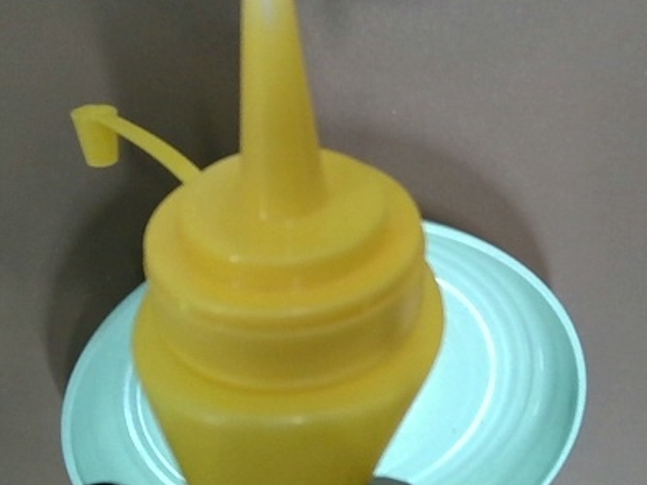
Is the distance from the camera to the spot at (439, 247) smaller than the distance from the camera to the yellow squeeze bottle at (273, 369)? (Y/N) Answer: N.
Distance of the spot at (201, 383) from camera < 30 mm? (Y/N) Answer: N.
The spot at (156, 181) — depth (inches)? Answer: Roughly 8.4 in.
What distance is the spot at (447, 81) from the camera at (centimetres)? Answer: Roughly 20.6 cm.
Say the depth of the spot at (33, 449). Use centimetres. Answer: Roughly 27.1 cm.
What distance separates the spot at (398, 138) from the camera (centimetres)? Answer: Roughly 21.5 cm.
